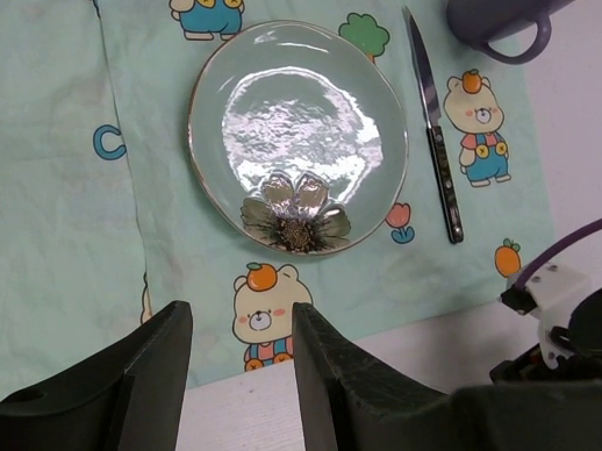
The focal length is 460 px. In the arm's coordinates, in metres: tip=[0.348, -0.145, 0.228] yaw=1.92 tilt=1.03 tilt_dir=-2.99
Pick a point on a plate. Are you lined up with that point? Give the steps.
Plate: pixel (298, 141)
Going straight down, the gripper lands at: (163, 310)
Gap right in the image ≈ 0.112 m
Gap up in the image ≈ 0.143 m
Image right, in the arm's axes = (cos(yaw), sin(yaw)) = (cos(1.92), sin(1.92)) = (-0.342, 0.940)
Image up, in the arm's axes = (-sin(yaw), cos(yaw)) = (-0.940, -0.342)
Move = gap right × image right + gap up × image up = 0.112 × (-0.342, 0.940) + 0.143 × (-0.940, -0.342) = (-0.173, 0.056) m
Target = tip + move = (0.348, -0.145) + (-0.173, 0.056) = (0.175, -0.089) m
Distance to move = √((-0.173)² + 0.056²) = 0.182 m
Lined up (within 0.02 m)? 0.182 ≥ 0.02, so no
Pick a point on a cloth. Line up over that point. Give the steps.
Cloth: pixel (42, 242)
Going straight down, the gripper lands at: (163, 310)
Gap right in the image ≈ -0.087 m
Gap up in the image ≈ 0.049 m
Image right, in the arm's axes = (cos(yaw), sin(yaw)) = (cos(1.92), sin(1.92)) = (-0.342, 0.940)
Image up, in the arm's axes = (-sin(yaw), cos(yaw)) = (-0.940, -0.342)
Move = gap right × image right + gap up × image up = -0.087 × (-0.342, 0.940) + 0.049 × (-0.940, -0.342) = (-0.016, -0.099) m
Target = tip + move = (0.348, -0.145) + (-0.016, -0.099) = (0.332, -0.244) m
Distance to move = √((-0.016)² + (-0.099)²) = 0.100 m
Already lined up (within 0.02 m)? 0.100 ≥ 0.02, so no
